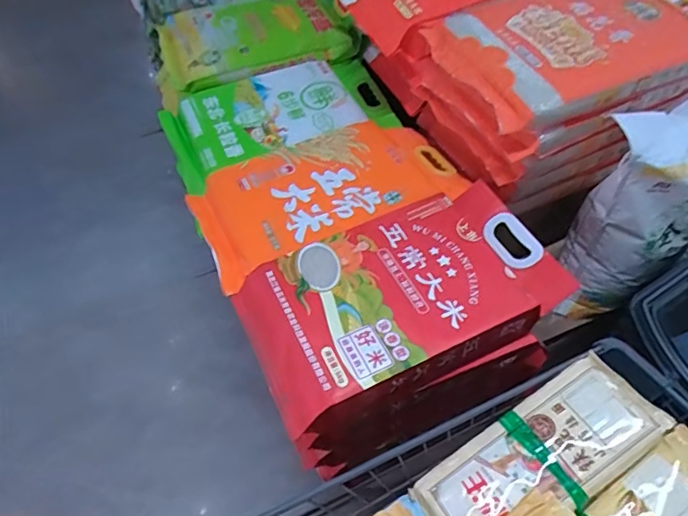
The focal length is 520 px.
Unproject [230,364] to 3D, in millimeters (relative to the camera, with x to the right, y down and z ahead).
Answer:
(-342, 323, 1574)

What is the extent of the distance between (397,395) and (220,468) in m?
0.867

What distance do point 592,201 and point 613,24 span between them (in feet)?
0.973

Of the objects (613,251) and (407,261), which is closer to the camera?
(407,261)

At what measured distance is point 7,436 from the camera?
5.076 ft

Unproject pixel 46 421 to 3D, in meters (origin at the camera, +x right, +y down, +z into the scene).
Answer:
(-0.901, 0.497, 1.585)

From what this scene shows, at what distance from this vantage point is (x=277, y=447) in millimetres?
1364

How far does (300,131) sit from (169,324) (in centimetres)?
96.4

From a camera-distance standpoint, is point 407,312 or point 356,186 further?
point 356,186

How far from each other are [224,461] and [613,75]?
1.258m

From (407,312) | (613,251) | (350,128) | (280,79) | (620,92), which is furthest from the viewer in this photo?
(280,79)

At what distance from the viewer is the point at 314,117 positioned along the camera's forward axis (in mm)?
1061

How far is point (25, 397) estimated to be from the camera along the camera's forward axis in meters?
1.610

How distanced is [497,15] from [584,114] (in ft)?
0.809

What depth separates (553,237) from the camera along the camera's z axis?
114.1cm

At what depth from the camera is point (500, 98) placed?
802 millimetres

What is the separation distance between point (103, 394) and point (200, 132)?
101.1 centimetres

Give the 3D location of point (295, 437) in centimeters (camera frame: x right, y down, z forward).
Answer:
(-6.0, 22.2, 64.7)

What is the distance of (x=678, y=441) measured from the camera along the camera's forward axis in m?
0.570

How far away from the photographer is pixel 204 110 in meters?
1.066

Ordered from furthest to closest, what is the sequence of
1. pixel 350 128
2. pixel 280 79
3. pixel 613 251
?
1. pixel 280 79
2. pixel 350 128
3. pixel 613 251

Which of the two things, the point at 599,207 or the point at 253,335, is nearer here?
the point at 253,335

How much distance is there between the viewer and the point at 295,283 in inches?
29.54
